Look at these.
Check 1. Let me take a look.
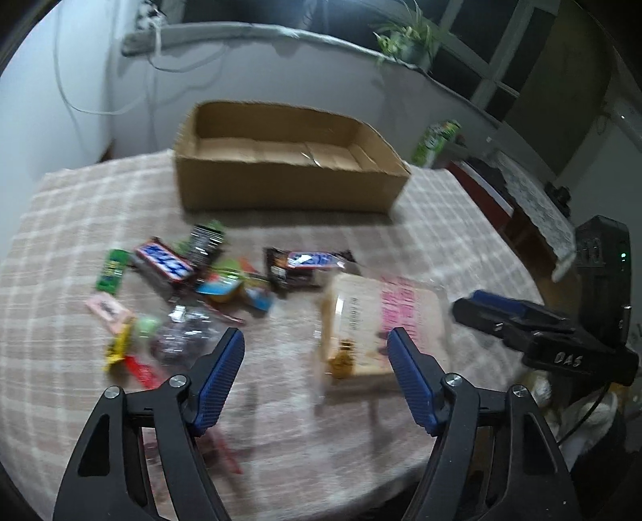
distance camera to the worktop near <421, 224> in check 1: 322 millimeters
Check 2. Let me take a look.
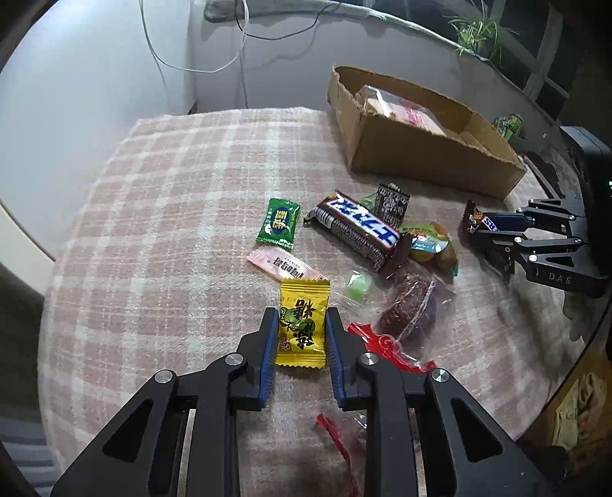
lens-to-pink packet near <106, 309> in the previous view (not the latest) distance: 138 millimeters
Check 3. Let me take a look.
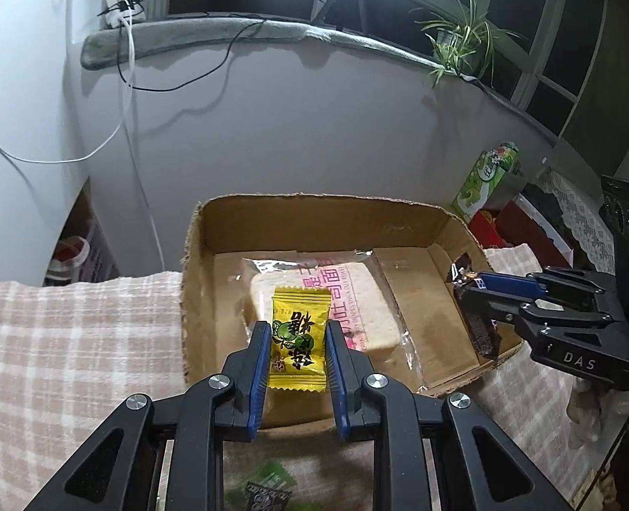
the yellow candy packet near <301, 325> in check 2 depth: 116 millimeters
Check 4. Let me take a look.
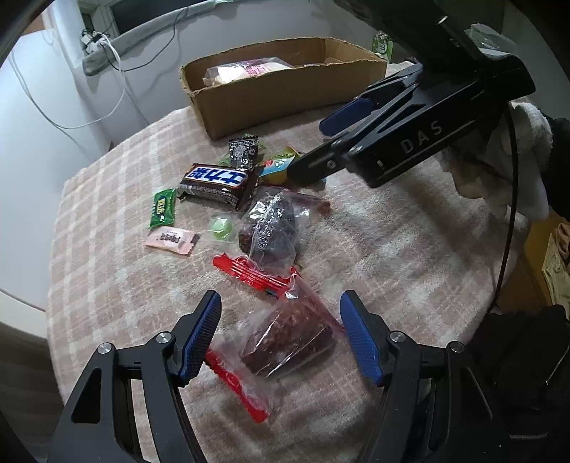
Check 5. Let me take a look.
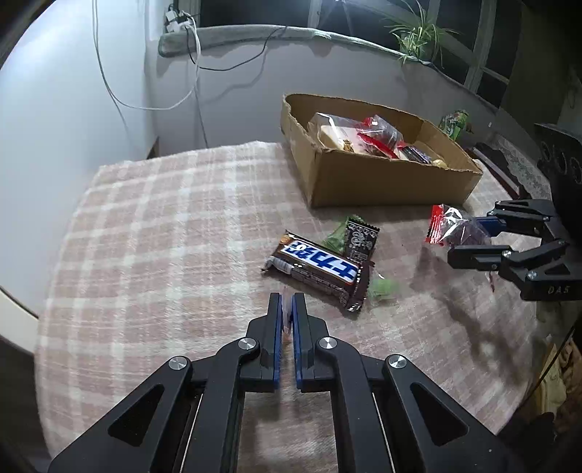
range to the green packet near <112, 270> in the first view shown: 158 millimeters
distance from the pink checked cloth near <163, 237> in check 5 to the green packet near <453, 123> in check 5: 1077 millimeters
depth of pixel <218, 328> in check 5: 132 millimeters
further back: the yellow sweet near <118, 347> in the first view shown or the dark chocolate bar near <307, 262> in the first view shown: the dark chocolate bar
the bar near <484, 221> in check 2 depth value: 167 millimeters
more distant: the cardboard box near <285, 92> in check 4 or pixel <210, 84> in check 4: pixel <210, 84> in check 4
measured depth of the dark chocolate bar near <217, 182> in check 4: 160 millimeters
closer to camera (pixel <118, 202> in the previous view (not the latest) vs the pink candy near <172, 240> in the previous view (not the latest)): the pink candy near <172, 240> in the previous view (not the latest)
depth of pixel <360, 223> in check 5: 179 millimeters
